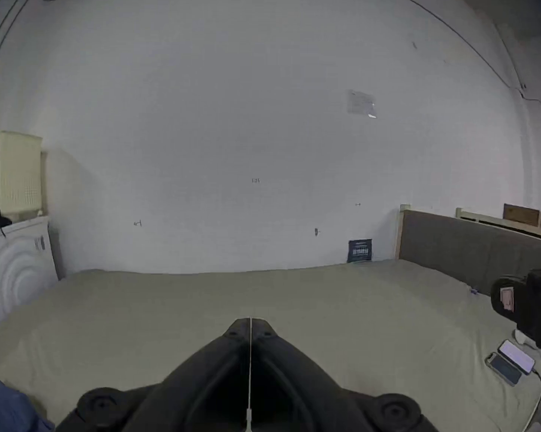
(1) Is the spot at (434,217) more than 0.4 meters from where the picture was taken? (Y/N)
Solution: Y
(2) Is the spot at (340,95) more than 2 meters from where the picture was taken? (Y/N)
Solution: N
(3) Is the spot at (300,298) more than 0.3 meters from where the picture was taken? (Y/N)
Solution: Y
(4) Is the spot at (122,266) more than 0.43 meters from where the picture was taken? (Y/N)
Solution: Y
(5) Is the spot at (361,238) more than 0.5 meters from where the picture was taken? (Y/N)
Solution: Y
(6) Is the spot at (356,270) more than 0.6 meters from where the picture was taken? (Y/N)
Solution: Y
